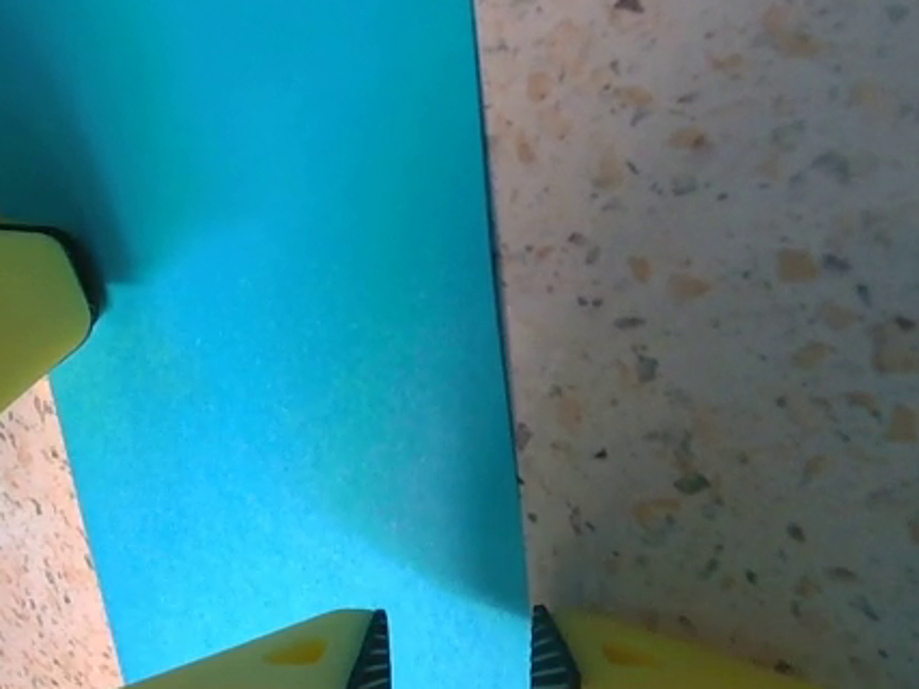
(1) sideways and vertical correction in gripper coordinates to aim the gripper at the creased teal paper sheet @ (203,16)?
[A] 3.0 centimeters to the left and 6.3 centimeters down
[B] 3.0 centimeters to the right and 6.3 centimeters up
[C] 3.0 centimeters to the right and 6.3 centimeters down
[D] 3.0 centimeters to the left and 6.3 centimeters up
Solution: D
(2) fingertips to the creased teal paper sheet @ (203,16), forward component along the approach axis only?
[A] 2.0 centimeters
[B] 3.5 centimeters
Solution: B
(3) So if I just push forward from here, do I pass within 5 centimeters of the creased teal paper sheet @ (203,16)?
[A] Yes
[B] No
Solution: B
